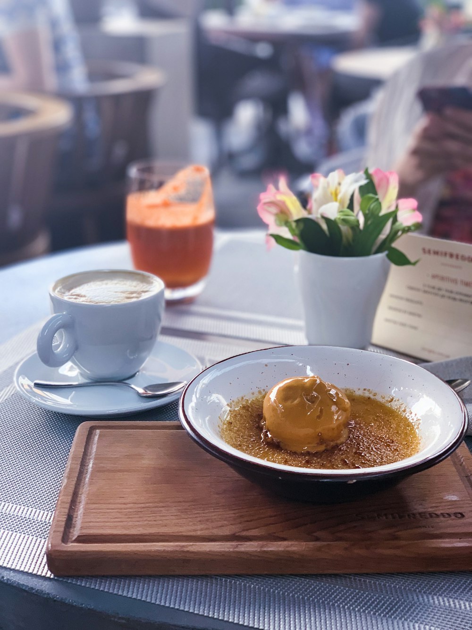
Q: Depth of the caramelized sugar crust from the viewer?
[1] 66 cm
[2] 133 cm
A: [1]
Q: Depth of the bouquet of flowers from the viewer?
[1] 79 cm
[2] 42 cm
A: [1]
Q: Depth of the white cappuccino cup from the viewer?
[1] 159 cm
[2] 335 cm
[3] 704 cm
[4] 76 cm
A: [4]
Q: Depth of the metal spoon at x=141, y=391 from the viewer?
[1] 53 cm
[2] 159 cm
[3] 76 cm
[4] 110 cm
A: [3]
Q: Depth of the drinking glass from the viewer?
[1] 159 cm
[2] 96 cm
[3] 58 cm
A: [2]
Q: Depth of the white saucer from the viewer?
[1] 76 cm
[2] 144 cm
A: [1]
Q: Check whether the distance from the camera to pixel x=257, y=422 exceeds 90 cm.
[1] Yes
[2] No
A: [2]
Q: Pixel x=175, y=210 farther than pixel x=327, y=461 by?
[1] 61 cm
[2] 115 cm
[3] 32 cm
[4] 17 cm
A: [3]
